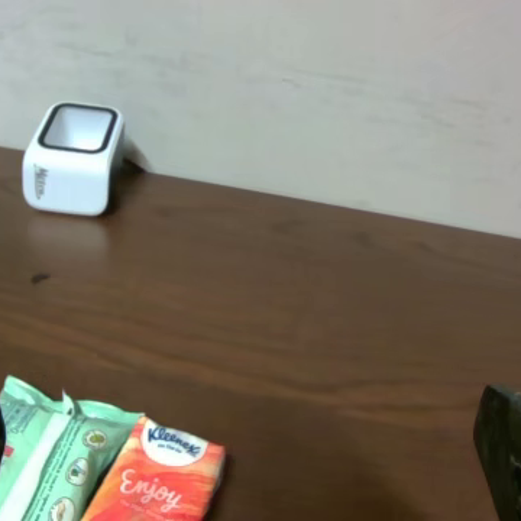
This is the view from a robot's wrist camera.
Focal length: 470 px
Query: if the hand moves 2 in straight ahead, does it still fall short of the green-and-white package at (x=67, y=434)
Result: Yes.
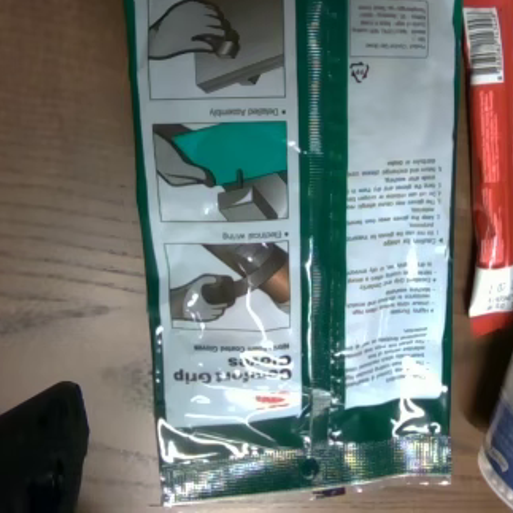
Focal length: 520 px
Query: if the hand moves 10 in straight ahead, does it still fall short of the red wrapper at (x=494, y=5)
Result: No.
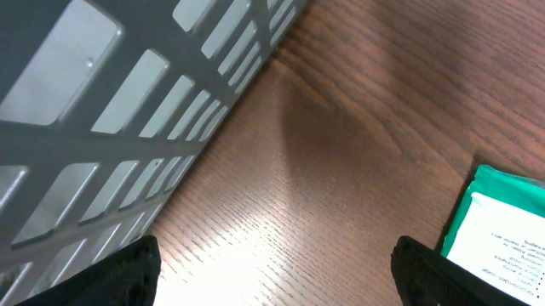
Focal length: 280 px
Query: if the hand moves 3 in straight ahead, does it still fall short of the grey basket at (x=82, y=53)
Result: Yes.
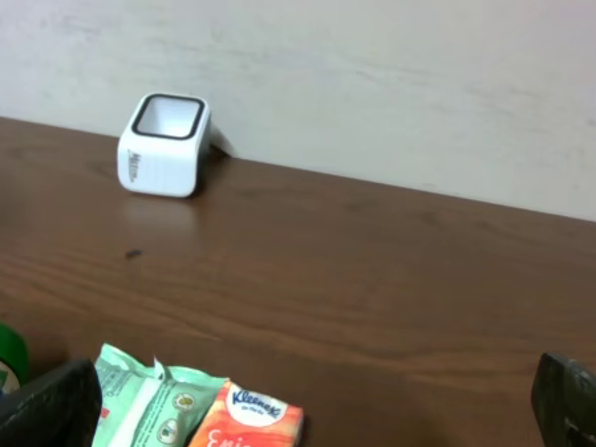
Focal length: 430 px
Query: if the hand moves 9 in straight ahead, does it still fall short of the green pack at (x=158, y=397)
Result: No.
